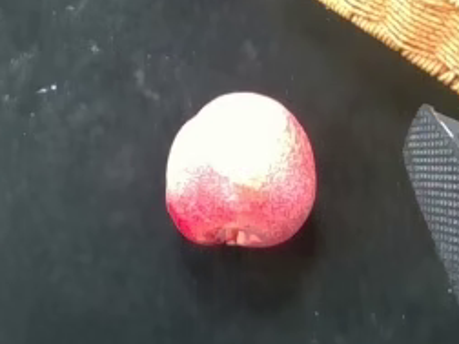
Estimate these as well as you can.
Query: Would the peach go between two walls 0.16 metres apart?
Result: Yes.
